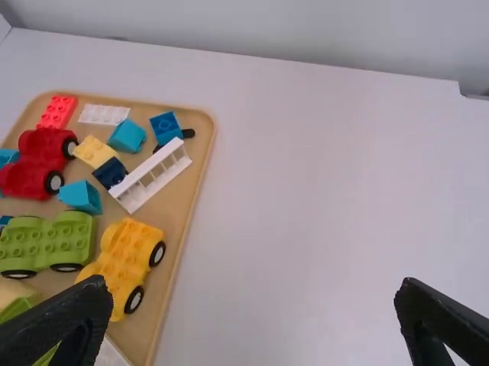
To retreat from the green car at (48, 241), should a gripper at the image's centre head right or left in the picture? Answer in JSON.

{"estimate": "right"}

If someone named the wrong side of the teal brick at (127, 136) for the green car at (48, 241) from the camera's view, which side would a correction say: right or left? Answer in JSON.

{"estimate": "left"}

